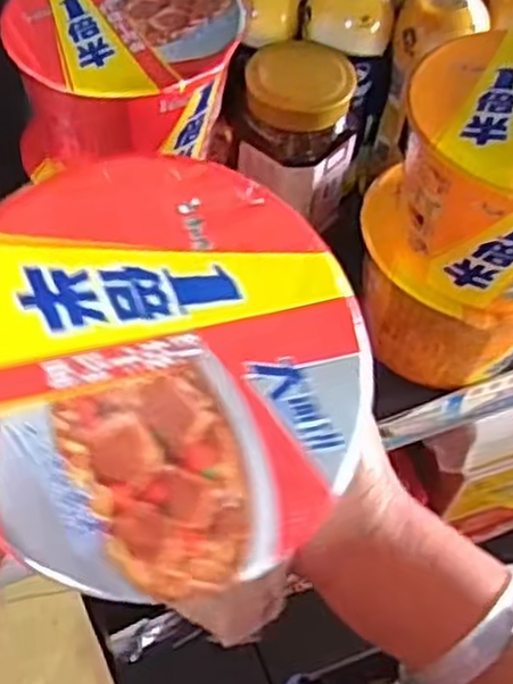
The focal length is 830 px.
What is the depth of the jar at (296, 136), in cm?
57.6
